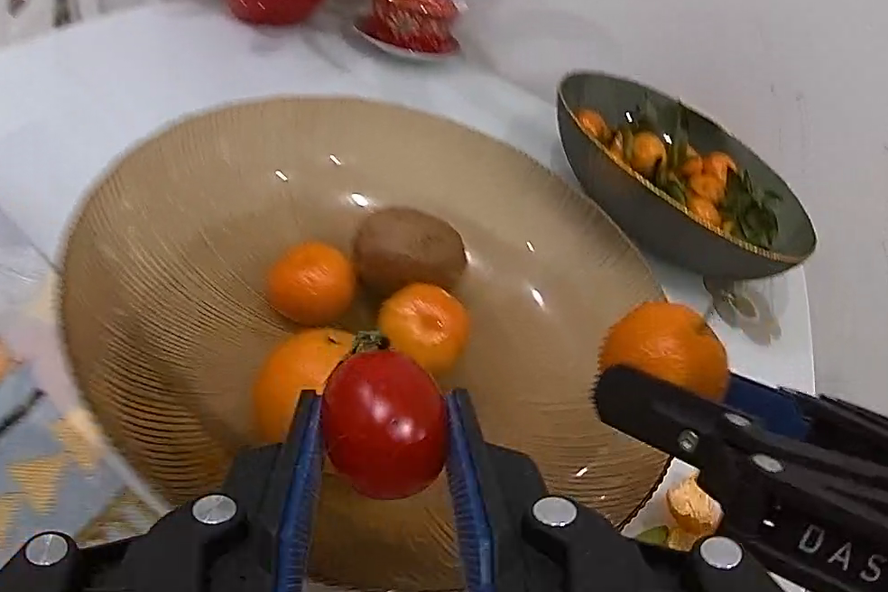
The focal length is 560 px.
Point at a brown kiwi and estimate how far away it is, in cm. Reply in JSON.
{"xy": [398, 247], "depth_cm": 27.5}
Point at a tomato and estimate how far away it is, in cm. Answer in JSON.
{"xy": [383, 414], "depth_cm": 11.0}
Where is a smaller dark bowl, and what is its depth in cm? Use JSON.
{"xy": [653, 223], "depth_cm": 35.5}
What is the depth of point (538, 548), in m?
0.071
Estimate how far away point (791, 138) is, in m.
0.460
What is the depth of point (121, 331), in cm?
20.5
